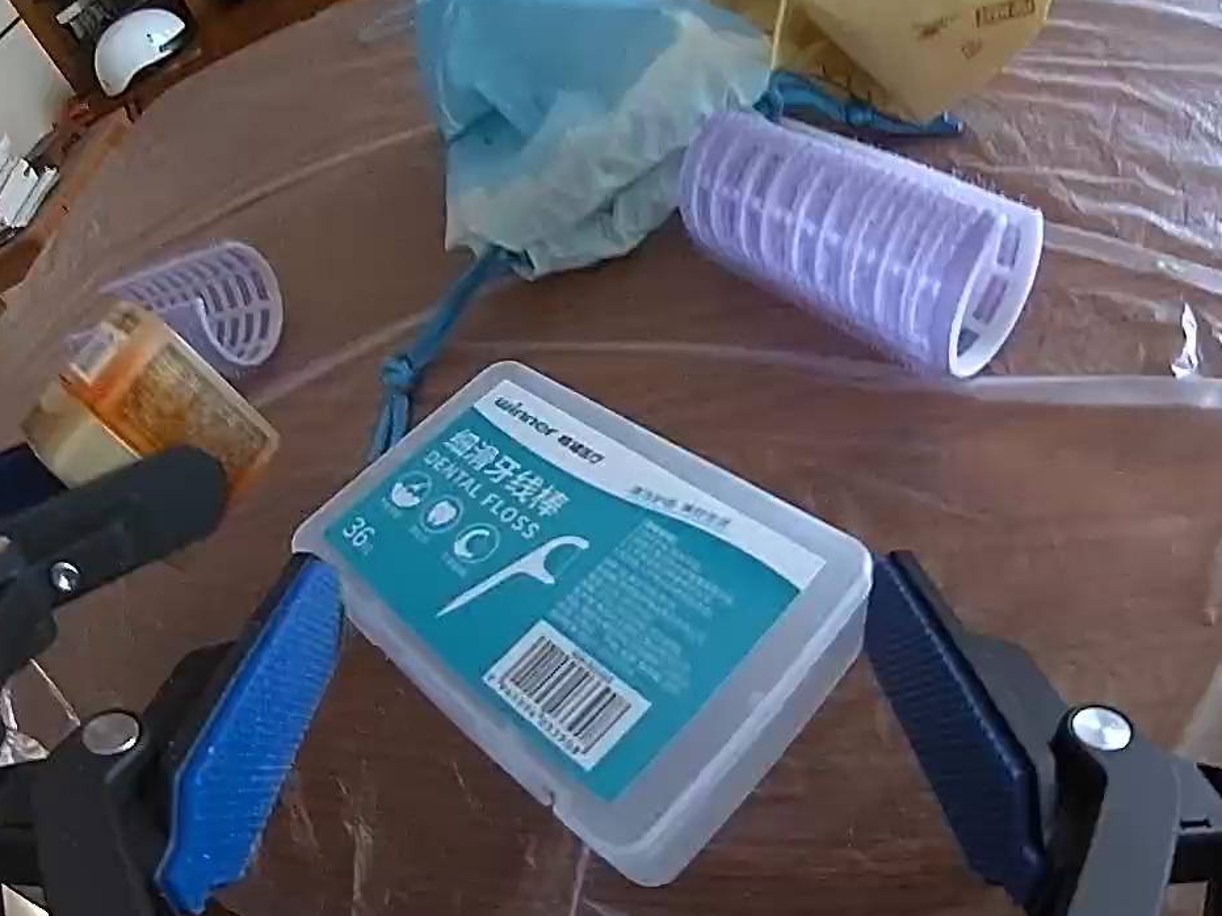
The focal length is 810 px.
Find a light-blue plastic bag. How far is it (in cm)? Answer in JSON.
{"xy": [570, 88], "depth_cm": 18.7}
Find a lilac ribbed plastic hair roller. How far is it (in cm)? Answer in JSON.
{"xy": [891, 248], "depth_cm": 13.8}
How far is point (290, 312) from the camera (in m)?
0.247
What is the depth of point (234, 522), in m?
0.196
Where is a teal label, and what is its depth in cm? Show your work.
Position in the image: (592, 592)
Endpoints: (460, 677), (648, 459)
Span in the image = √((648 - 460)² + (677 - 459)²) = 288 px
Real span ≈ 4.3 cm
Distance = focal length · real span / span in the image = 810 · 4.3 / 288 = 12.1 cm
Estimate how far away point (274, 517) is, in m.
0.192
